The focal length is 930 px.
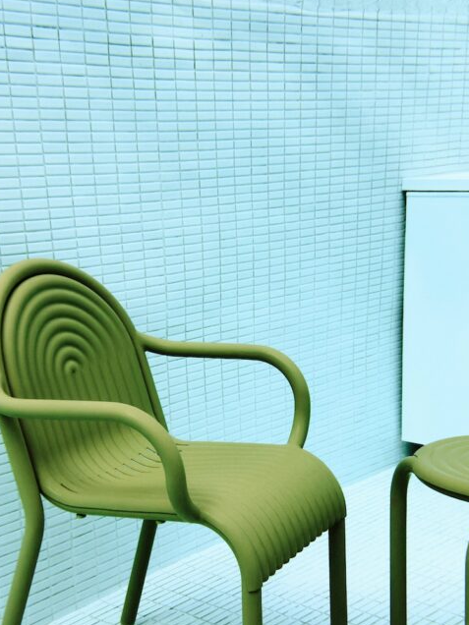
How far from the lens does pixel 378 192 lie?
2.90 metres

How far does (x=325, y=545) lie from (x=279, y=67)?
131 centimetres

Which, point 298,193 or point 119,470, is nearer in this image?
point 119,470

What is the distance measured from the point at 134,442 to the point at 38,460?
0.29 meters

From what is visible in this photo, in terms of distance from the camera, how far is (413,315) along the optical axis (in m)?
2.98

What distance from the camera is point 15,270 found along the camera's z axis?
1.79 m

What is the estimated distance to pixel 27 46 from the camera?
2.01 m

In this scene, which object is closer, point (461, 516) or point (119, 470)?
point (119, 470)

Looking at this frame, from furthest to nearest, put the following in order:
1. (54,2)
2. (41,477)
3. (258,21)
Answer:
(258,21) → (54,2) → (41,477)

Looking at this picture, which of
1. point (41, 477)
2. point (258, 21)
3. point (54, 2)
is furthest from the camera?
point (258, 21)

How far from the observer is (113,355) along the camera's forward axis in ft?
6.41

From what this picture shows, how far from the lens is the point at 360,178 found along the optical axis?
9.29 ft

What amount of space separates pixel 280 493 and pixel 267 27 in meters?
1.38

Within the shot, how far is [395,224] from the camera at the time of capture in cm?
297

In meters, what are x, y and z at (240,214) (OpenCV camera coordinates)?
(0.02, -0.26, 2.51)

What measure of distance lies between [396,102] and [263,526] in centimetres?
173

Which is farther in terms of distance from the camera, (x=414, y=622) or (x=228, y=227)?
(x=228, y=227)

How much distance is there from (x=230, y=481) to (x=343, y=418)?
126 centimetres

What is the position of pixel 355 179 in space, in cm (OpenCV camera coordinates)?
(37, -40, 282)

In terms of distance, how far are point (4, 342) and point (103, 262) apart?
54 cm

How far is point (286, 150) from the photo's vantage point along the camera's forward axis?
8.55ft

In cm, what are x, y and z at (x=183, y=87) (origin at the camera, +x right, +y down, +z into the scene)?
(-12, -55, 233)

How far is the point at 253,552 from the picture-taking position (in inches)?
59.4
